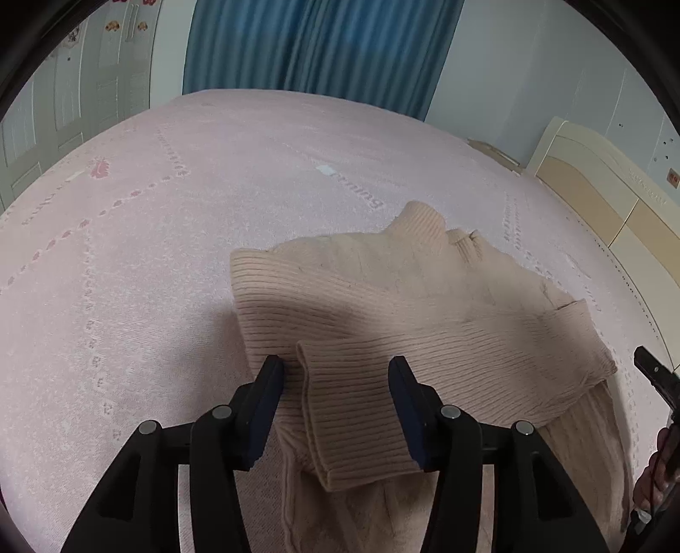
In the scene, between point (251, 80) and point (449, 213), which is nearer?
point (449, 213)

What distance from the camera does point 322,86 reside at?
1.416 metres

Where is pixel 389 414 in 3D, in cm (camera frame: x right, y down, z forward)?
(2.4, 5.4, 10.8)

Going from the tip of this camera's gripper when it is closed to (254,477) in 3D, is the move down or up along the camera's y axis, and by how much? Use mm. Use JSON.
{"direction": "down", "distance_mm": 55}

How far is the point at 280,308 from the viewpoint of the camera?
13.5 cm

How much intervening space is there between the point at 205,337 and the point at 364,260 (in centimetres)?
13.0

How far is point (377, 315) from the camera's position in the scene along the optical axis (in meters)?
0.156

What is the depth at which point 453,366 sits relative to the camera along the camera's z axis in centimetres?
14.6

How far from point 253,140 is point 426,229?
355 mm

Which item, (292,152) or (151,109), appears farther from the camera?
(151,109)

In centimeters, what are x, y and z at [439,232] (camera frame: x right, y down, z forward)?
(9.9, -6.1, 23.5)

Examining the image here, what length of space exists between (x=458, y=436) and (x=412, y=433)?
1.8 centimetres

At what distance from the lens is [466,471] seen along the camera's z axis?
4.9cm

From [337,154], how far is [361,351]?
387 mm

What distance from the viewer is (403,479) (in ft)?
0.322

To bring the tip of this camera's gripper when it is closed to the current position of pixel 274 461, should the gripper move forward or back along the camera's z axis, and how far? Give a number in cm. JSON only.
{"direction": "back", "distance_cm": 2.1}

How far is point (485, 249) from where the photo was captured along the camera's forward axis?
263 mm

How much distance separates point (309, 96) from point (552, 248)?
3.847 feet

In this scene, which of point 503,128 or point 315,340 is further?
point 503,128

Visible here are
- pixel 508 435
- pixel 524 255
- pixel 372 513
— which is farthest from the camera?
pixel 524 255

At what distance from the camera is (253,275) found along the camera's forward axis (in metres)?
0.142

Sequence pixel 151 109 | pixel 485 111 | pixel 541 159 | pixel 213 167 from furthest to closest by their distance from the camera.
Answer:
pixel 485 111 > pixel 541 159 > pixel 151 109 > pixel 213 167

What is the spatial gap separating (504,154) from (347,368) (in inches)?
81.07

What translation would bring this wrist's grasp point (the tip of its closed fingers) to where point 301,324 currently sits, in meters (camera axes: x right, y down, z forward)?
(-0.018, -0.020, 0.004)

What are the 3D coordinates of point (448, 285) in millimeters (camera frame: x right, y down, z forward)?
(97, -9, 214)

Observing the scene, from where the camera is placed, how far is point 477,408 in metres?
0.130

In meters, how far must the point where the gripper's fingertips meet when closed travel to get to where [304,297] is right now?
0.040
